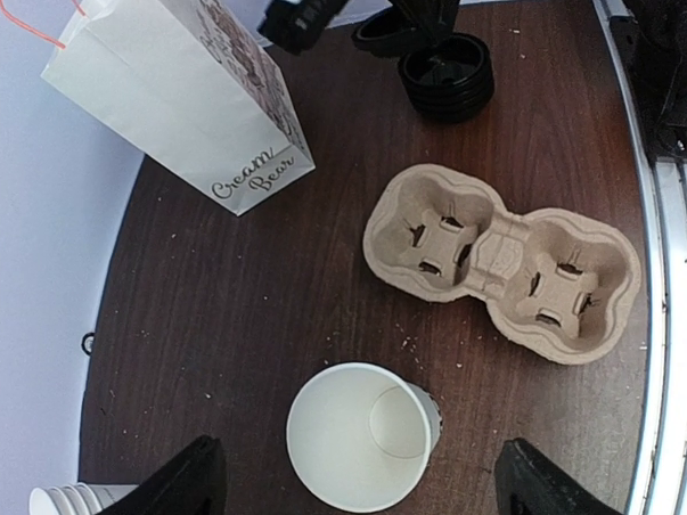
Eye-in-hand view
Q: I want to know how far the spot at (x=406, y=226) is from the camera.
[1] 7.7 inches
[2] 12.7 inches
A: 2
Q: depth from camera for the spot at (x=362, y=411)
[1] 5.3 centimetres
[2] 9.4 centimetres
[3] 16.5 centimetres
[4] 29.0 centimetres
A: 4
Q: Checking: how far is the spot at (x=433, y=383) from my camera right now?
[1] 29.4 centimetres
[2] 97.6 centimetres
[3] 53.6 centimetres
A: 1
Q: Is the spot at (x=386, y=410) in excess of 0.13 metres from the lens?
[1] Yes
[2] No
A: 1
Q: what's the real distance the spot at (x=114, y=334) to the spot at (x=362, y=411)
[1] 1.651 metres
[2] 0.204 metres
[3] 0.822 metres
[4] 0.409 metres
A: 4
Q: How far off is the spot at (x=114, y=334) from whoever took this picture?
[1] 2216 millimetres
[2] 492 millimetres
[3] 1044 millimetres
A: 2
